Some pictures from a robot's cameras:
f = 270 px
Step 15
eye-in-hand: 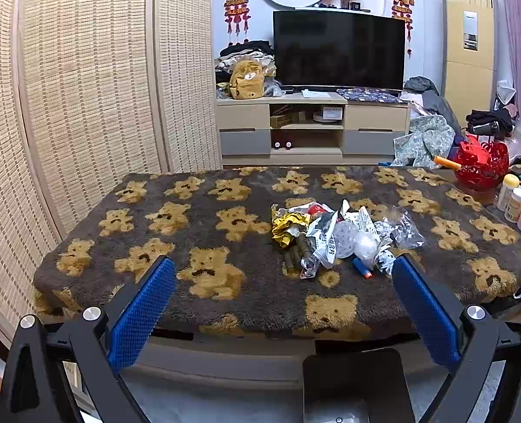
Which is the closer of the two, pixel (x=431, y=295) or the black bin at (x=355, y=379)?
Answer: pixel (x=431, y=295)
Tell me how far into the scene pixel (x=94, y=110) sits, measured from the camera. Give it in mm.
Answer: 686
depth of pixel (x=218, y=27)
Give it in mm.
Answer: 1838
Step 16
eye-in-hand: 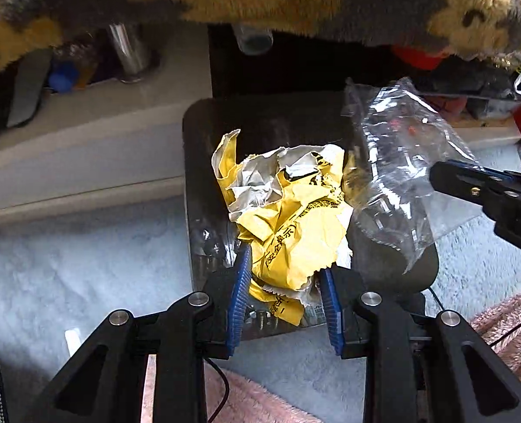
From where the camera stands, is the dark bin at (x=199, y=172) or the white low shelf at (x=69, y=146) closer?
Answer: dark bin
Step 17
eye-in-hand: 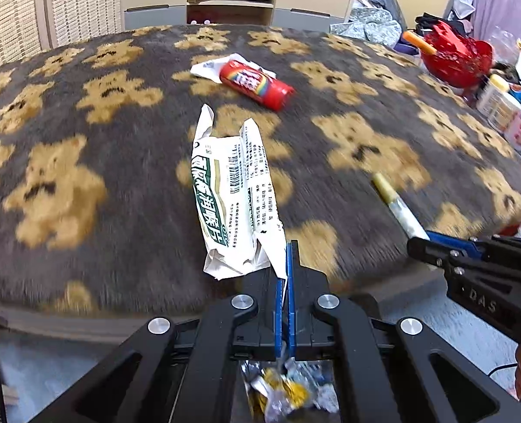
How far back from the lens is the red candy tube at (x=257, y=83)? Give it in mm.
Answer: 273
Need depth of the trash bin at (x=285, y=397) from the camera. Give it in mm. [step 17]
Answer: 371
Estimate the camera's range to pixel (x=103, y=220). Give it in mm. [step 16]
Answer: 402
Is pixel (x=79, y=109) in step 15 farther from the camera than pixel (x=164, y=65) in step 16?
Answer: Yes
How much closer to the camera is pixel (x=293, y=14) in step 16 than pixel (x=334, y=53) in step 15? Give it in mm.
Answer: 1610
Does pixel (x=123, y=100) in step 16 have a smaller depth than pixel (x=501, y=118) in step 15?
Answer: Yes
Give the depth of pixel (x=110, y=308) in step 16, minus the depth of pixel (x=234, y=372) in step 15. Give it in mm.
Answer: -178
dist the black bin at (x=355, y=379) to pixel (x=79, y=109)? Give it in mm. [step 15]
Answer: 989
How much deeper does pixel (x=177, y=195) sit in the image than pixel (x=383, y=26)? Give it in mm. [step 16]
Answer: 286
